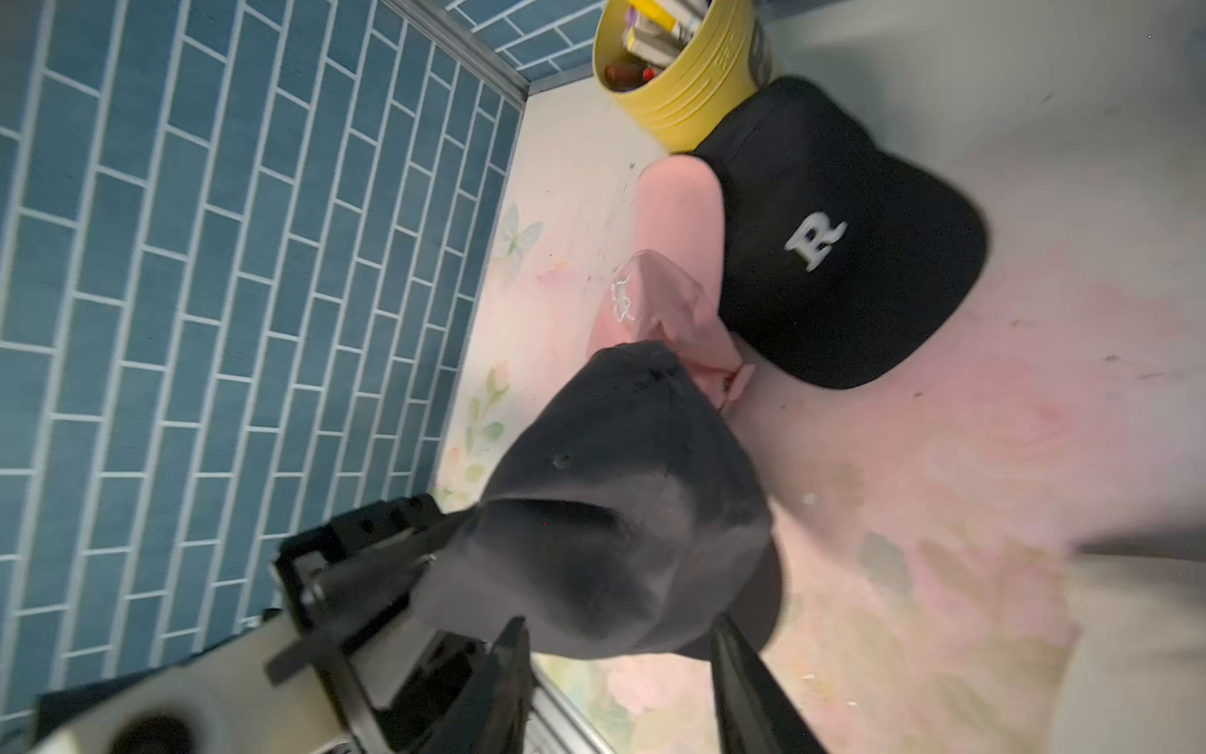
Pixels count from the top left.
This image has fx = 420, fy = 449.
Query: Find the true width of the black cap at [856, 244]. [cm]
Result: 22.1 cm
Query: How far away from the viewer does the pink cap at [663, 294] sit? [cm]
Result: 32.9 cm
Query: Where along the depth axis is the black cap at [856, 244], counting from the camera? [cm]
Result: 31.6 cm
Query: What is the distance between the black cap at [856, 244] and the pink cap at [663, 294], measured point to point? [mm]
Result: 146 mm
